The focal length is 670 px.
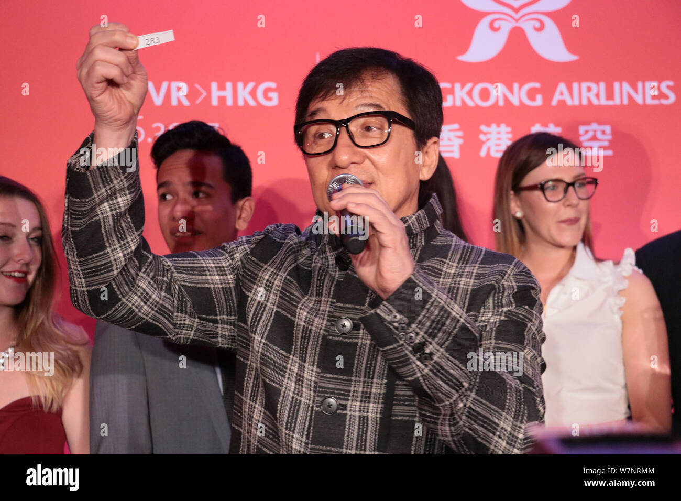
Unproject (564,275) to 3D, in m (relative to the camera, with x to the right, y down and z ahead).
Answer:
(0.86, 0.10, 2.58)

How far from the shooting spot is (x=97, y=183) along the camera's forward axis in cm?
123

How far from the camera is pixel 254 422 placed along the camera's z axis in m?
1.40

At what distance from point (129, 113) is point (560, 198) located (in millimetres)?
1798

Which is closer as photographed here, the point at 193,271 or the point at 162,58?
the point at 193,271

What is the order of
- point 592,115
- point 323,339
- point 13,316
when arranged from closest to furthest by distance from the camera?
point 323,339 → point 13,316 → point 592,115

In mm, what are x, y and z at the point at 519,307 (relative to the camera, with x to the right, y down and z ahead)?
(363, 115, 1369)

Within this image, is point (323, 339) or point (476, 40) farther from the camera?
point (476, 40)

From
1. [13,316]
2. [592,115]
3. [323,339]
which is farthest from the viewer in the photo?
[592,115]

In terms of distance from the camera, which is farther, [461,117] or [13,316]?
[461,117]

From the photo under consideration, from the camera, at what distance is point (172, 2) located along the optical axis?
98.0 inches

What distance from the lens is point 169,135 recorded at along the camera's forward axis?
245 cm

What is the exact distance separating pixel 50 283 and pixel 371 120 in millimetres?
1360

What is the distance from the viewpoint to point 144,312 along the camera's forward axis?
1.34m

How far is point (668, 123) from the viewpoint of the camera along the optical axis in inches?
104

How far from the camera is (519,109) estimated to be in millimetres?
2619

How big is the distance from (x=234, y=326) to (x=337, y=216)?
0.43 m

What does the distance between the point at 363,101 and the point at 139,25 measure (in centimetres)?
139

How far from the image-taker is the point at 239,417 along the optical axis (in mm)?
1454

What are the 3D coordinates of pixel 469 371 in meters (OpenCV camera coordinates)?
(0.23, 0.21, 1.19)

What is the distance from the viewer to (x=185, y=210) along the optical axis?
7.75 ft

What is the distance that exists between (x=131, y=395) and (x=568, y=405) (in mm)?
1495
